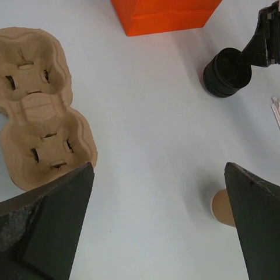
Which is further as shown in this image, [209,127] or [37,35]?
[209,127]

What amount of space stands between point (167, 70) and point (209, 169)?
0.753 ft

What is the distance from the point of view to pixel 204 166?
0.452 meters

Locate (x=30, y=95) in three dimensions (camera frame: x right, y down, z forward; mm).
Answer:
(-138, -56, 300)

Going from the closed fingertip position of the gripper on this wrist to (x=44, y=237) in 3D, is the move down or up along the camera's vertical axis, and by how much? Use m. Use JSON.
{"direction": "down", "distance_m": 0.019}

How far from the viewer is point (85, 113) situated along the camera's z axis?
42.1 cm

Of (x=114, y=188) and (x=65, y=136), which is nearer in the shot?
(x=65, y=136)

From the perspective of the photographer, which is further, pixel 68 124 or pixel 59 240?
pixel 68 124

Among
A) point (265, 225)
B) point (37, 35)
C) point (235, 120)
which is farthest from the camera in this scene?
point (235, 120)

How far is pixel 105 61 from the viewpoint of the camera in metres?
0.462

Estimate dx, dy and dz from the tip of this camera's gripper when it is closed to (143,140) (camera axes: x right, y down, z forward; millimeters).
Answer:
(-5, -17, 285)

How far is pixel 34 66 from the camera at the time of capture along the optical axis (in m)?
0.346

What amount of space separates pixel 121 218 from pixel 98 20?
1.314ft

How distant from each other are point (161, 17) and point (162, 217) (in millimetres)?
399

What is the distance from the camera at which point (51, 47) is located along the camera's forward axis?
321 mm

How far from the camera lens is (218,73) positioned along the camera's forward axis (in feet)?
1.484

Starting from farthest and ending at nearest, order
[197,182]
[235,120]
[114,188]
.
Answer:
[235,120]
[197,182]
[114,188]

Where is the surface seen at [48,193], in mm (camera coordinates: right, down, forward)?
(-38, 22, 98)

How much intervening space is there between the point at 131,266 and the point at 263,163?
1.158ft

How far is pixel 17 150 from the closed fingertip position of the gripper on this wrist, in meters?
0.209

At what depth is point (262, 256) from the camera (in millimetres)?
91

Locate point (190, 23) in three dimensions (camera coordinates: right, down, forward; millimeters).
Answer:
(121, -275, 528)

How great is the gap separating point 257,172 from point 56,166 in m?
0.407

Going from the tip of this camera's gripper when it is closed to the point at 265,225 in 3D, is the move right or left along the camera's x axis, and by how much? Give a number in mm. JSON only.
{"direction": "right", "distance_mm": 40}

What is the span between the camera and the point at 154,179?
0.418m

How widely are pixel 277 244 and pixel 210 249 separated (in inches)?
14.77

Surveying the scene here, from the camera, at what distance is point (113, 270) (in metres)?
0.360
